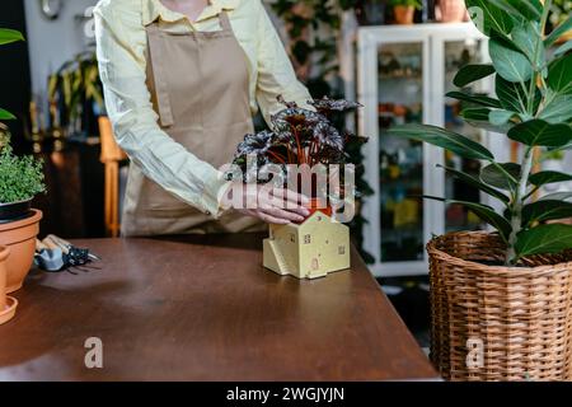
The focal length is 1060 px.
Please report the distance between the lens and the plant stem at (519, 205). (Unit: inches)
Approximately 83.5 inches.
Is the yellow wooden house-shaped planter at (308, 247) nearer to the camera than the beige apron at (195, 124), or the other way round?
The yellow wooden house-shaped planter is closest.
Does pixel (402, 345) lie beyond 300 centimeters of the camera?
No.
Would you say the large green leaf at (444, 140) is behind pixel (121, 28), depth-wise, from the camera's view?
No.
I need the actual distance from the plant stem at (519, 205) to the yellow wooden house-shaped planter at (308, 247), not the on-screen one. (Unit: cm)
That's roughly 43.5 centimeters.
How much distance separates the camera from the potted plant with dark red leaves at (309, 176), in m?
I'd say 2.193 meters.
